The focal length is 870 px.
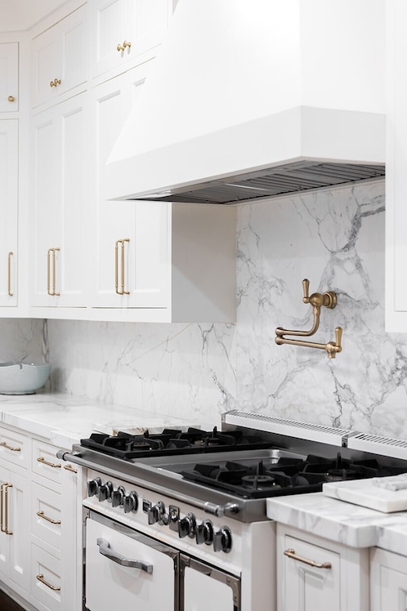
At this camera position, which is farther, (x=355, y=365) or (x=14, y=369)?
(x=14, y=369)

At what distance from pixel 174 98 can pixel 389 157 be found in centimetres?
85

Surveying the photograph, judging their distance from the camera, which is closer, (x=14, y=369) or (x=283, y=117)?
(x=283, y=117)

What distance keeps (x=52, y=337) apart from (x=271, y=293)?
223 cm

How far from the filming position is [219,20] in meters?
2.57

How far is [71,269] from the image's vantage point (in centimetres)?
396

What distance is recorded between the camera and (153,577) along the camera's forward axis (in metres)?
2.55

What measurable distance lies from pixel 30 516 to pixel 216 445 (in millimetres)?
1166

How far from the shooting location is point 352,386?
2.71 meters

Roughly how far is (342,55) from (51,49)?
90.0 inches

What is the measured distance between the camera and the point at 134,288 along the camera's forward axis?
11.1 ft

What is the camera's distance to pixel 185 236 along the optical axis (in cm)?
315

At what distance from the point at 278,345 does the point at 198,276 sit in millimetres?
404

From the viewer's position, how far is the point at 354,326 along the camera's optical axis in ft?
8.85

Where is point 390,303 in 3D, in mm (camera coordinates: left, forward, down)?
(-446, 2080, -5)

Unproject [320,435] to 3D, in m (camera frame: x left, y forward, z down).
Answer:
(-0.36, 2.70, 0.40)

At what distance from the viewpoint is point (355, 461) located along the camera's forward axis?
8.36 feet

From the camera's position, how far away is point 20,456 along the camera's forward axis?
3.78 meters

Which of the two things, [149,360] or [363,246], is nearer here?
[363,246]

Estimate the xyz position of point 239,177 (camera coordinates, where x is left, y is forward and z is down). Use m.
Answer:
(-0.11, 2.52, -0.37)

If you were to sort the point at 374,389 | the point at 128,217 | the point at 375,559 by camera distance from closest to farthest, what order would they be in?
the point at 375,559
the point at 374,389
the point at 128,217

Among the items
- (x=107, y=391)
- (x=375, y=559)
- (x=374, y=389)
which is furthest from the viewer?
(x=107, y=391)

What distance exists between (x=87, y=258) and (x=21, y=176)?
3.08 feet
